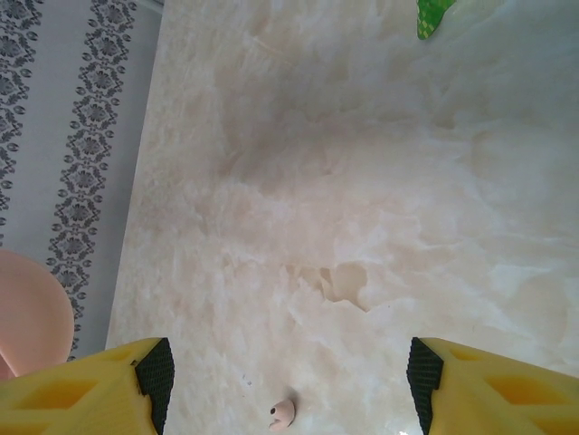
[request] Which direction in the image, down or up, should the green scrap at [432, 17] be moved toward the pale pink earbud at [282, 412]?
[reply] Down
[request] Would the gripper have to move left to line up with the green scrap at [432, 17]?
[reply] No
[request] To end up at the pale pink earbud at [282, 412], should the green scrap at [432, 17] be nudged left or right?
[reply] Left
